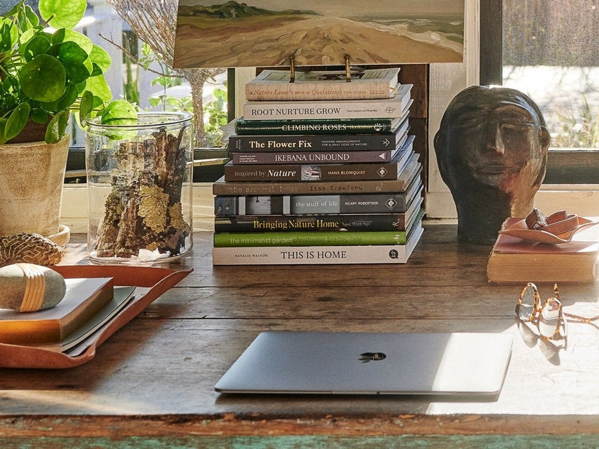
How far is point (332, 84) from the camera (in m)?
2.613
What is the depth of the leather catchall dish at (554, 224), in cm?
253.7
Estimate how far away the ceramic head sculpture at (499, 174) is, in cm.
264.3
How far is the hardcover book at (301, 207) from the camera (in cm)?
258.8
